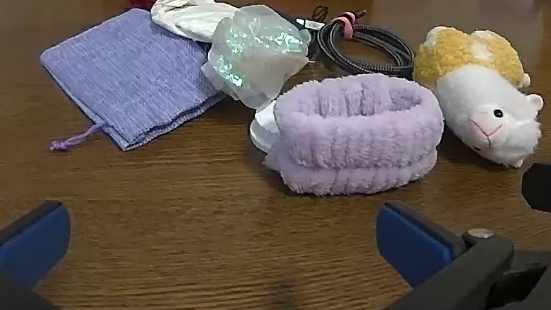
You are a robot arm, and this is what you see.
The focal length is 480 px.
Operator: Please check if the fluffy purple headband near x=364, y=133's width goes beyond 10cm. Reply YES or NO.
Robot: NO.
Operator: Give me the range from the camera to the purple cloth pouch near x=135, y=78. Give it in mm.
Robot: ~323mm.
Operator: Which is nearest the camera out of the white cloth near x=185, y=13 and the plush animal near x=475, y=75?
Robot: The plush animal.
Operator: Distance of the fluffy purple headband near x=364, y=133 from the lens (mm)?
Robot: ~234mm.
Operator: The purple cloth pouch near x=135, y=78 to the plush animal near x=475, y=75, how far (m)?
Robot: ~0.231m.
